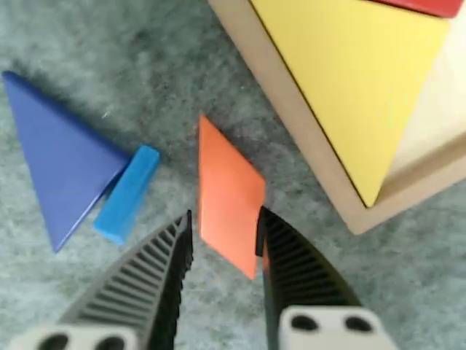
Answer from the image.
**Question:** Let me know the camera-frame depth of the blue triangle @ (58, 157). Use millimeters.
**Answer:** Looks like 117 millimeters.

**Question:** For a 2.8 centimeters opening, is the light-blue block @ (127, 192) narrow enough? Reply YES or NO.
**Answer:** YES.

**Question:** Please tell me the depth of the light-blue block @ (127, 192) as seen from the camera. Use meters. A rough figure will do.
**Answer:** 0.12 meters.

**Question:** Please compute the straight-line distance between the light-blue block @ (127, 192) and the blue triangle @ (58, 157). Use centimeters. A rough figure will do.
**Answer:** My estimate is 3 centimeters.

